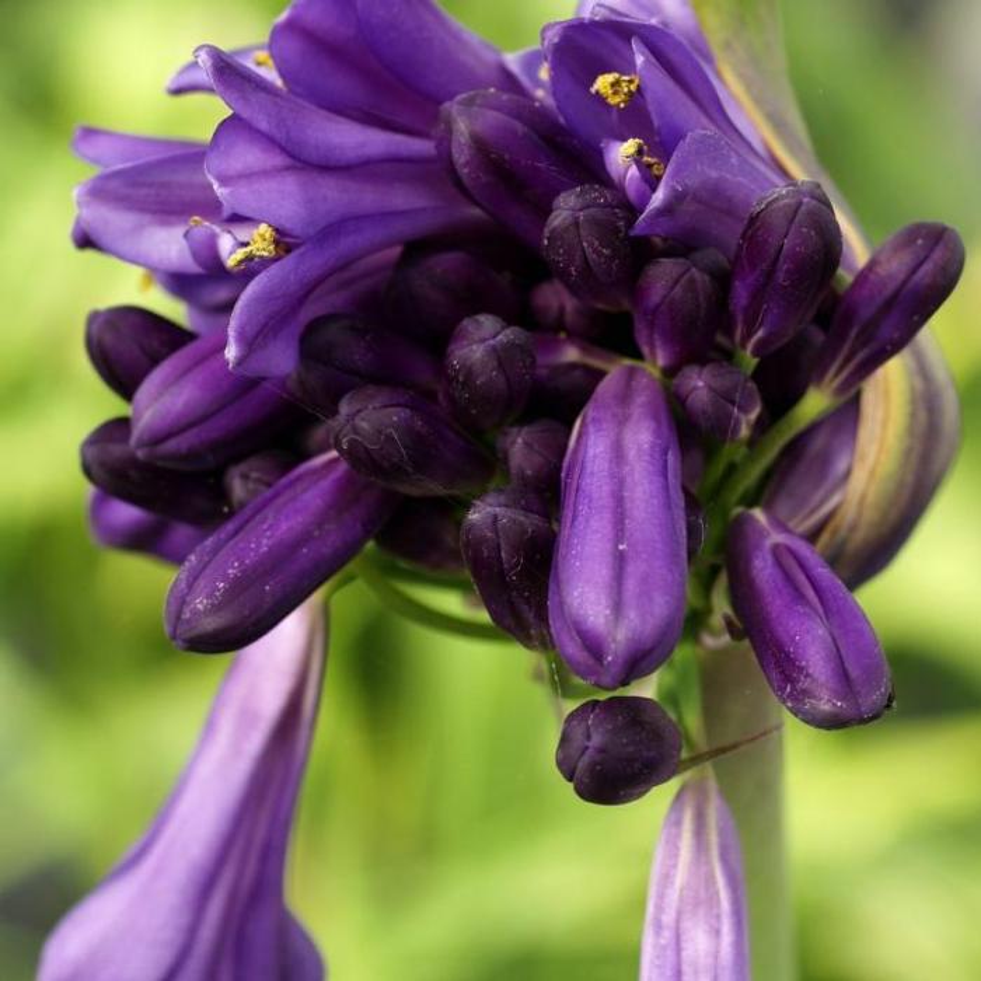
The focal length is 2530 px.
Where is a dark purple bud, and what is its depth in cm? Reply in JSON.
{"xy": [621, 534], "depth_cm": 17.1}
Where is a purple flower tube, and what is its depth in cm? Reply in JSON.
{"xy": [215, 842], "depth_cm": 20.6}
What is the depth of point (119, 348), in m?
0.203
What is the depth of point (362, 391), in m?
0.186
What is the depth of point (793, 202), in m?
0.178
